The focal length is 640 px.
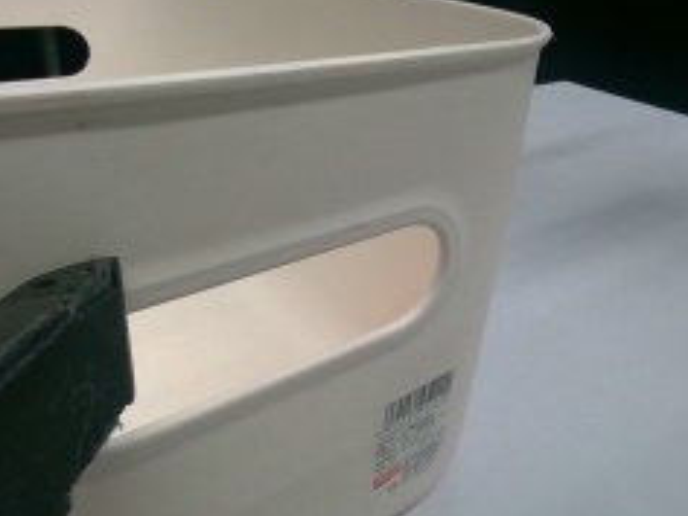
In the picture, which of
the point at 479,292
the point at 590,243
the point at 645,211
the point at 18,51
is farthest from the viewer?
the point at 18,51

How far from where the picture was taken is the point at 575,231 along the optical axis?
1.294ft

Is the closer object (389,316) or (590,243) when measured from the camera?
(389,316)

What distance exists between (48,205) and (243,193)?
3.2 centimetres

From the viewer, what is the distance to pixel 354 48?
225 millimetres

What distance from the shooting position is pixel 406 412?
180 millimetres

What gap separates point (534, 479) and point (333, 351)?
0.385ft

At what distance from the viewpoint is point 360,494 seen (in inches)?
7.23

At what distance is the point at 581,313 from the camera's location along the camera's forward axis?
0.315m

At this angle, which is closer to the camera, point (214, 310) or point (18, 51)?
point (214, 310)

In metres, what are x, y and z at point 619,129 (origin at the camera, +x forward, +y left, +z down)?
(0.585, -0.263, -0.122)

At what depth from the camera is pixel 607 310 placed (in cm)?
31.9

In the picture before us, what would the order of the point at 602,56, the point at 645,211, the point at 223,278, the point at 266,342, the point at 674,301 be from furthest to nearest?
the point at 602,56
the point at 645,211
the point at 674,301
the point at 266,342
the point at 223,278

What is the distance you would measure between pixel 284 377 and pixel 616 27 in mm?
961

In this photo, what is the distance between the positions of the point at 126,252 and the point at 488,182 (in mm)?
91

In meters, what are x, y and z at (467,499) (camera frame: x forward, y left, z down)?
(0.215, -0.042, 0.082)

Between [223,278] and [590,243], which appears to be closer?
[223,278]

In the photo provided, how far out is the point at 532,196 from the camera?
1.443 ft

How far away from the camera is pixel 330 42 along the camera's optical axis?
23.4 centimetres

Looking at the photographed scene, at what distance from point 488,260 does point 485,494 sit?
0.299ft

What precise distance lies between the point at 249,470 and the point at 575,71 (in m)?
0.996

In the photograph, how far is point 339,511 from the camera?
181 millimetres

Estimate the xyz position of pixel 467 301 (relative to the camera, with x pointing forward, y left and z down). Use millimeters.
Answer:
(176, -35, 12)
